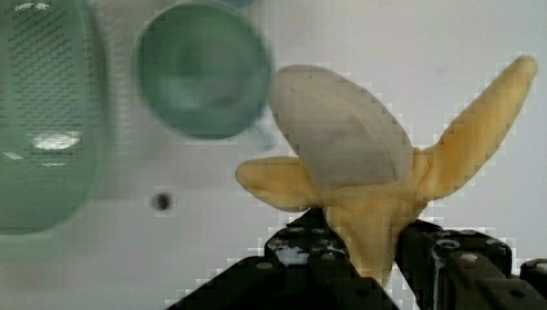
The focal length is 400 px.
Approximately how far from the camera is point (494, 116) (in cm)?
16.8

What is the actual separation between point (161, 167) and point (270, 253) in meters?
0.33

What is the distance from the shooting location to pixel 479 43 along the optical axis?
1.410ft

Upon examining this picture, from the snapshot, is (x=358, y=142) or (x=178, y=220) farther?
(x=178, y=220)

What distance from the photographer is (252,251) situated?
0.42m

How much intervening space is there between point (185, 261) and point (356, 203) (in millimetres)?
310

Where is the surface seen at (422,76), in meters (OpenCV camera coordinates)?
(0.155, -0.080, 0.430)

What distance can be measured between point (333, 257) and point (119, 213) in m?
0.38

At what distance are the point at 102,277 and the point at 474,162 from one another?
404 millimetres

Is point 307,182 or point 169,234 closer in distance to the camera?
point 307,182

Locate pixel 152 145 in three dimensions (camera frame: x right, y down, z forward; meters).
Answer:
(-0.139, -0.006, 0.437)

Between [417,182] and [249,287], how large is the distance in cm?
10.0

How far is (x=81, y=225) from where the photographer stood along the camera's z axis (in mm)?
439

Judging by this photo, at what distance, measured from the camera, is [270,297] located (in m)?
0.10

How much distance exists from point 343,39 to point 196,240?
10.67 inches

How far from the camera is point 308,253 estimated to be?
0.12 meters

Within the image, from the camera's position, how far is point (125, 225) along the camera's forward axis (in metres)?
0.43

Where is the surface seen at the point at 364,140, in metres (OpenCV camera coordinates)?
(0.035, -0.004, 0.164)

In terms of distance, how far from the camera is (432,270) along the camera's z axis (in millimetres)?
127

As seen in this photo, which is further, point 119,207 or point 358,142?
point 119,207

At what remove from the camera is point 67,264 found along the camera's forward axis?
0.44 meters
